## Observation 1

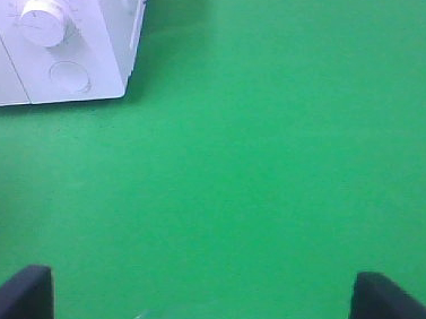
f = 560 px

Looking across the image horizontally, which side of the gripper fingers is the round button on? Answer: left
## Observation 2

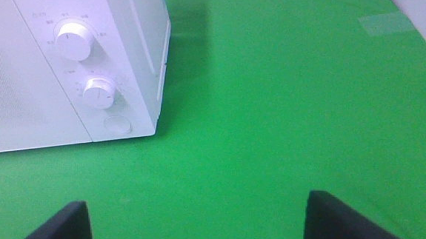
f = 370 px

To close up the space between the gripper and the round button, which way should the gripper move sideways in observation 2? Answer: left
